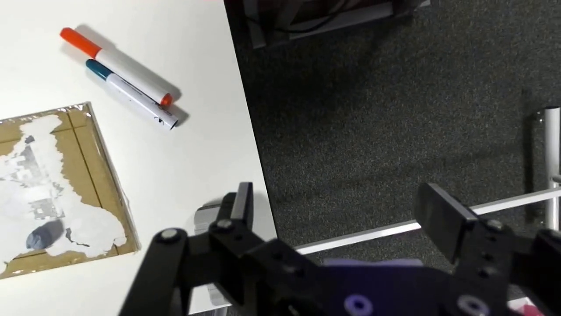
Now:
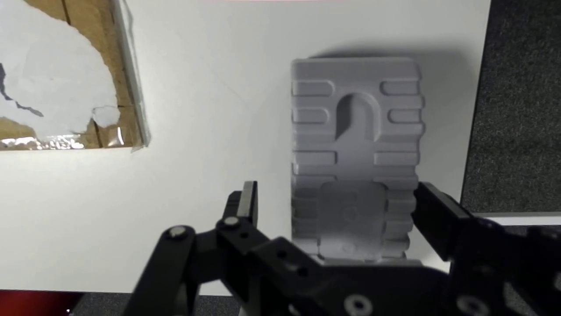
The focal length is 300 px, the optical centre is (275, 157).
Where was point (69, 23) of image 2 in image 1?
[101, 207]
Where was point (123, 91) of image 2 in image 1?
[127, 230]
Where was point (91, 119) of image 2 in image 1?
[113, 243]
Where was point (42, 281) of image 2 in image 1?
out of view
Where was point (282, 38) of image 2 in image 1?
[192, 199]
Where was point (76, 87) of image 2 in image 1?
[105, 231]
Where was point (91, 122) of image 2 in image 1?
[113, 245]
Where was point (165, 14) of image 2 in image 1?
[142, 198]
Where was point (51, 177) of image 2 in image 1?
[93, 273]
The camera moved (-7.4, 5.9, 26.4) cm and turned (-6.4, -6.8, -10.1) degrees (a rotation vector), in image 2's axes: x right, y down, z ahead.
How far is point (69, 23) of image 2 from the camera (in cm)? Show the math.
Same point in image 1: (101, 207)
Lens distortion: small
Corrected for the turn = (101, 207) rotated by (6.4, 6.8, 10.1) degrees = (144, 145)
Parallax in y = 145 - 23 = 122 px
Pixels from centre = 145 - 157 = -12 px
Depth = (focal length × move down - pixels from centre × move ahead) / parallax = (300 × 5.9 - (-12) × 26.4) / 122 = (1770 - (-316.8)) / 122 = 2086.8 / 122 = 17.1 cm
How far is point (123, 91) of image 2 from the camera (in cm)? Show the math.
Same point in image 1: (127, 230)
Lens distortion: small
Corrected for the turn = (127, 230) rotated by (6.4, 6.8, 10.1) degrees = (164, 171)
Parallax in y = 171 - 91 = 80 px
Pixels from centre = 171 - 157 = 14 px
Depth = (focal length × move down - pixels from centre × move ahead) / parallax = (300 × 5.9 - 14 × 26.4) / 80 = (1770 - 369.6) / 80 = 1400.4 / 80 = 17.5 cm
